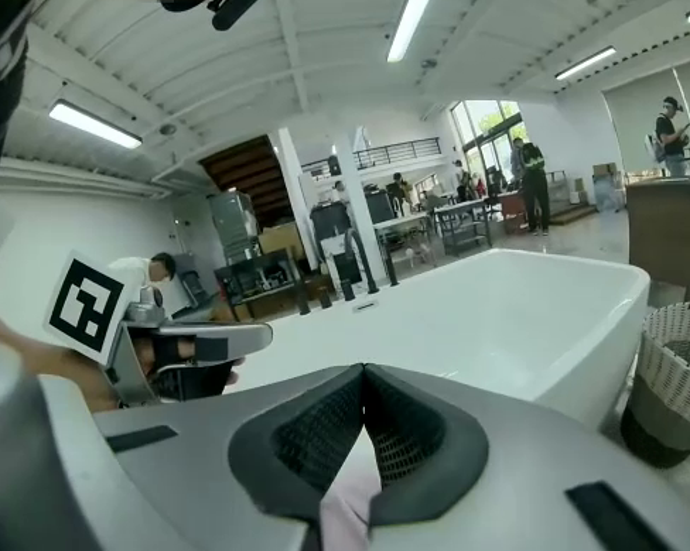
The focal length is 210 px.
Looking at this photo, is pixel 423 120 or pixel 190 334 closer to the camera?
pixel 190 334

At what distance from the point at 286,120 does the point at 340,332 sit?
10.233ft

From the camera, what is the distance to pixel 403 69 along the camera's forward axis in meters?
2.196

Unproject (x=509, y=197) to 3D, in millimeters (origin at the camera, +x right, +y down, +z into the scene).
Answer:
(2835, -1354, 2925)

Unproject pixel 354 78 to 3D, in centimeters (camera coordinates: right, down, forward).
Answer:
(5.5, -271.3, 228.5)

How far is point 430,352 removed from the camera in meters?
0.883

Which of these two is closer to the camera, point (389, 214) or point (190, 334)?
point (190, 334)

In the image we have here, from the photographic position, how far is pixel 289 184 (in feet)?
10.000

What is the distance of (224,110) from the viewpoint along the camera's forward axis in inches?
89.57

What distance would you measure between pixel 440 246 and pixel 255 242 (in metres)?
3.027

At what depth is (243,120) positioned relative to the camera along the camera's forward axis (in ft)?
8.290

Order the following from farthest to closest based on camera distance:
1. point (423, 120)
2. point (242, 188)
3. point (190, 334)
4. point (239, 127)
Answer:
point (423, 120), point (242, 188), point (239, 127), point (190, 334)

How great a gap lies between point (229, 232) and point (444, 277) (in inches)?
127.72

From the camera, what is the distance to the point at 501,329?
836 millimetres

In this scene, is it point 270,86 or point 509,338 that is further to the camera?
point 270,86

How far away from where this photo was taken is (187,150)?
8.490 ft

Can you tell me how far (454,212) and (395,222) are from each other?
98.8 cm

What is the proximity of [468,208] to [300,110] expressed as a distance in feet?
9.511

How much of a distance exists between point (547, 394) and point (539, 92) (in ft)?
19.175

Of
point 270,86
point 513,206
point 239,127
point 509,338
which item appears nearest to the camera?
point 509,338

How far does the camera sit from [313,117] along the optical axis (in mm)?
2694

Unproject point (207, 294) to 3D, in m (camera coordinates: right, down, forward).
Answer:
(-2.930, 0.424, 4.209)

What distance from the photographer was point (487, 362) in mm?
824
